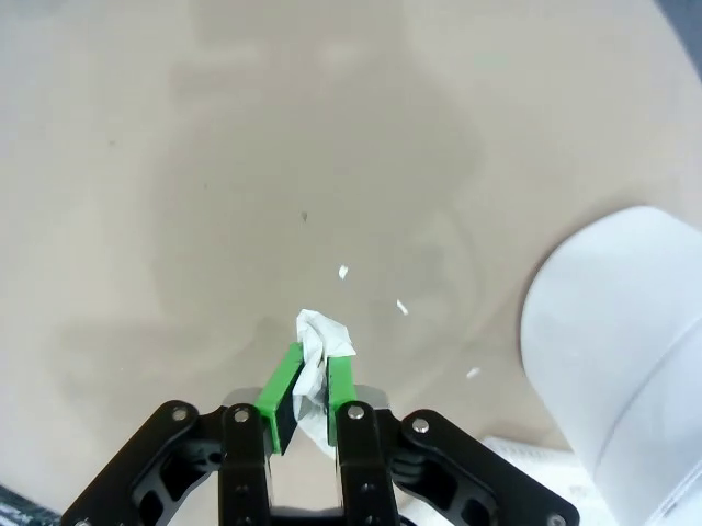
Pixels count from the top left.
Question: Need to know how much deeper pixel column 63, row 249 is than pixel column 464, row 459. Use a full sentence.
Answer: The distance from the camera to pixel column 63, row 249 exceeds that to pixel column 464, row 459 by 67 mm.

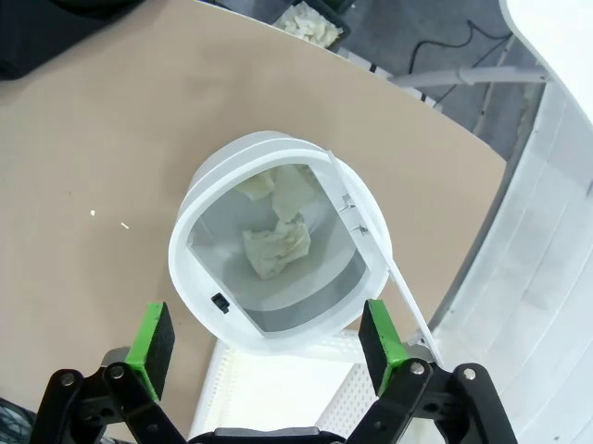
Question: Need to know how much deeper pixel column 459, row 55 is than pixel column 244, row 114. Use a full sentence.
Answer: The distance from the camera to pixel column 459, row 55 exceeds that to pixel column 244, row 114 by 904 mm.

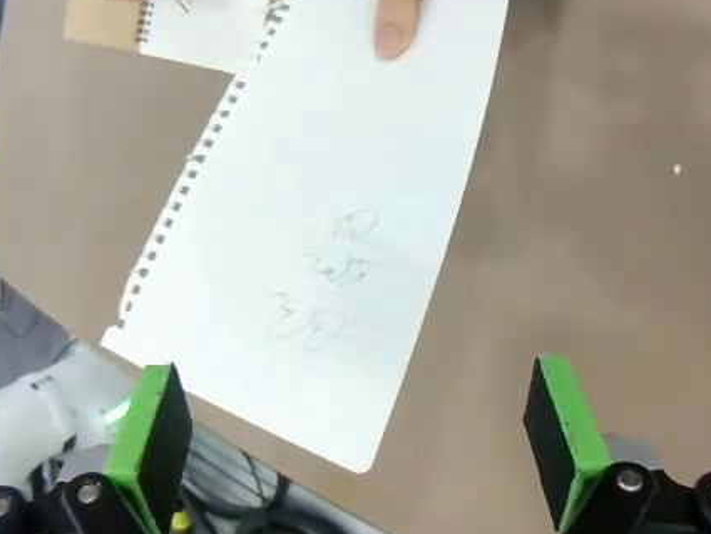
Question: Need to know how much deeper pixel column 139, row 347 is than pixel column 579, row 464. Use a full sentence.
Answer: The distance from the camera to pixel column 139, row 347 exceeds that to pixel column 579, row 464 by 146 mm.

